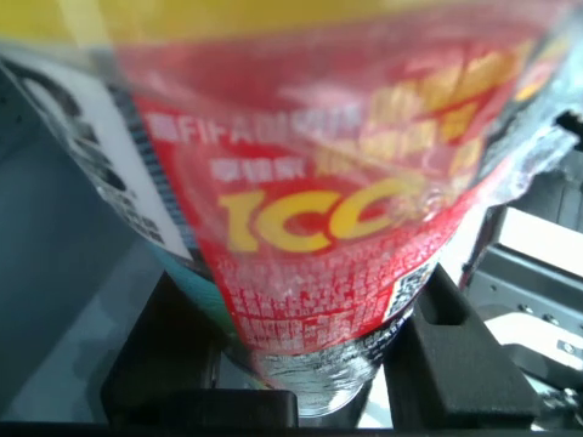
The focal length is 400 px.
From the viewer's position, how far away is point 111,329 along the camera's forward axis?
0.871ft

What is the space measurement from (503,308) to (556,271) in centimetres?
6.7

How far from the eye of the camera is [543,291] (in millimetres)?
433

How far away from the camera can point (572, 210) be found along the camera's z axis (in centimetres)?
46.3

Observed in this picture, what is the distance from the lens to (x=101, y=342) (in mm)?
260

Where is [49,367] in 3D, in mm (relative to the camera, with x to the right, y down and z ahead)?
(-162, 100, 251)

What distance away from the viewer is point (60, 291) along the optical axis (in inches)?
10.90

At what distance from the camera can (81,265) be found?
11.32 inches

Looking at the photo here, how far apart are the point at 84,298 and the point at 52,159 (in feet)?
0.446

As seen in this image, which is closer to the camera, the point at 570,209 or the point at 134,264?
the point at 134,264

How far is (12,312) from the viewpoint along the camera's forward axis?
267 mm

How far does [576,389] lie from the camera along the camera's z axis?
0.390m

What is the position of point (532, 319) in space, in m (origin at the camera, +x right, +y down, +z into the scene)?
(0.245, 0.104, 0.419)

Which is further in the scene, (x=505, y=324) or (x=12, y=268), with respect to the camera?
(x=505, y=324)

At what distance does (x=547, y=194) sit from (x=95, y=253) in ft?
1.579

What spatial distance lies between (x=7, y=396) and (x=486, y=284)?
44.3cm

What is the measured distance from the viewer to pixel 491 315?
41.8cm

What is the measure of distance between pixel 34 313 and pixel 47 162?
13.6cm

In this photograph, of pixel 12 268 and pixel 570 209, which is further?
pixel 570 209

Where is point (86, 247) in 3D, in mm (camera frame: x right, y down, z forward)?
(-158, 22, 295)

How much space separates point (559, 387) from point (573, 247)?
146 mm
